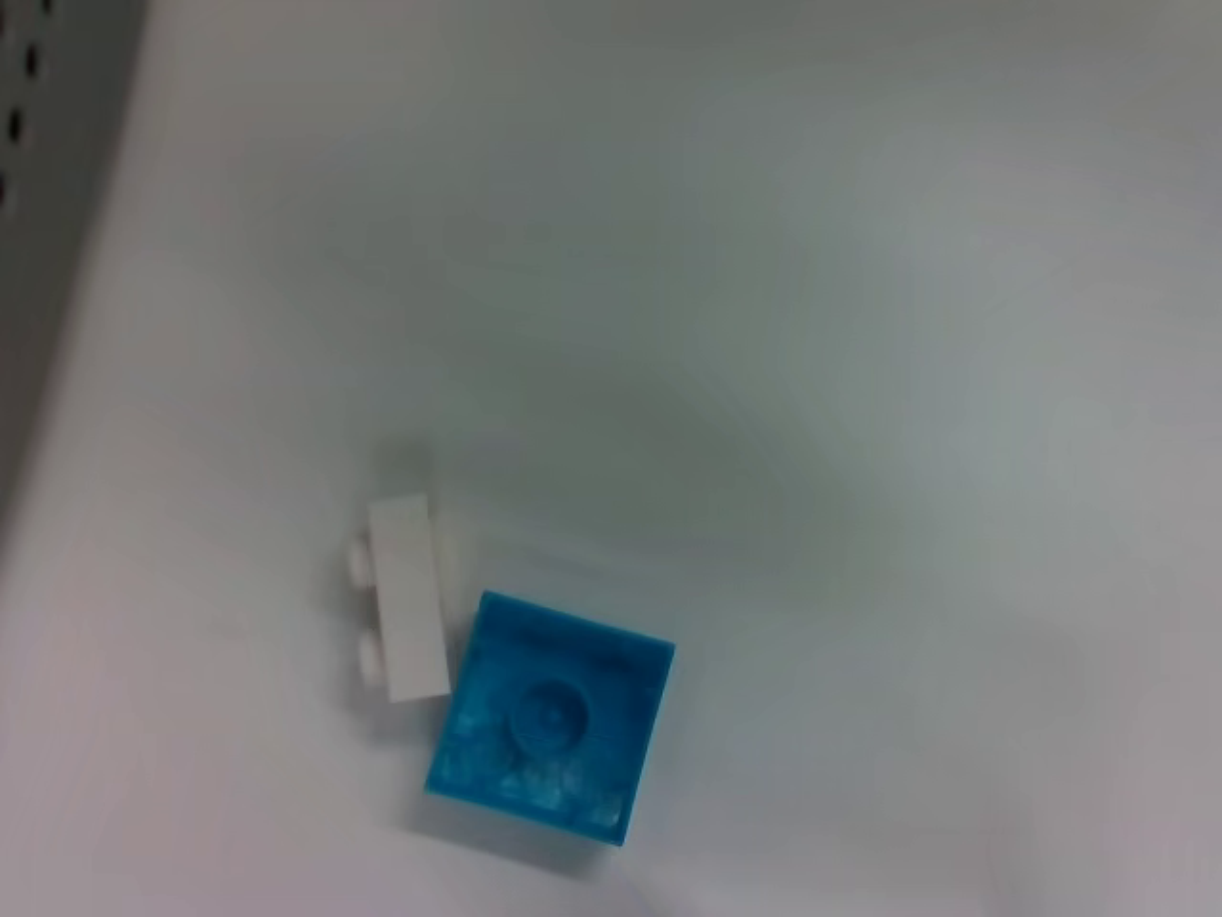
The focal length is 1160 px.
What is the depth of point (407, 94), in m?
0.208
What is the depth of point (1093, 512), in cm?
19.5
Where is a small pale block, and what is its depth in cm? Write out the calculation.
Location: (401, 533)
Opposite edges: (395, 499), (420, 698)
Size in the image = √((420 - 395)² + (698 - 499)²) = 201 px
True size ≈ 3.1 cm
Depth = focal length · true size / size in the image = 1160 · 3.1 / 201 = 17.9 cm
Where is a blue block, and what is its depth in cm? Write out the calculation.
Location: (554, 711)
Opposite edges: (524, 816), (580, 620)
Size in the image = √((580 - 524)² + (816 - 620)²) = 204 px
True size ≈ 3.1 cm
Depth = focal length · true size / size in the image = 1160 · 3.1 / 204 = 17.6 cm
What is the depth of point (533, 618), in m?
0.181
